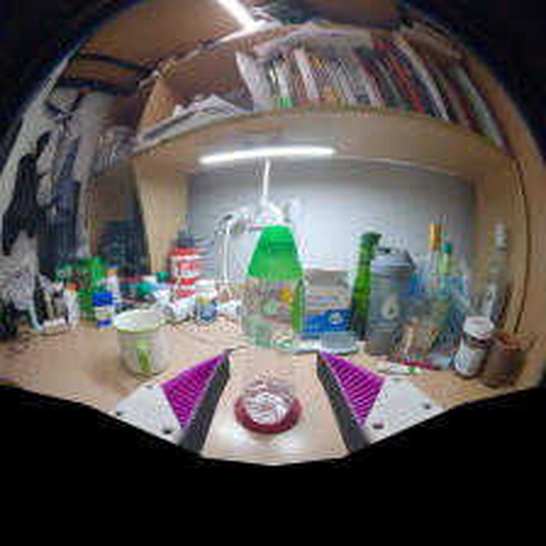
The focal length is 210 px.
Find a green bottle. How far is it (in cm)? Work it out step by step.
Pixel: (274, 296)
Edge pixels: (242, 324), (301, 324)
Span in pixels = 301 - 242 = 59 px
Real span ≈ 5.4 cm
Distance from the camera = focal length · real span / span in pixels = 210 · 5.4 / 59 = 19.2 cm
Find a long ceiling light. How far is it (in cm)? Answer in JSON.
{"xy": [276, 149], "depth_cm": 38.7}
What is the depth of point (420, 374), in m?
0.289
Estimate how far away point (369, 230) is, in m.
0.599
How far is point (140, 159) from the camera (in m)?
0.445
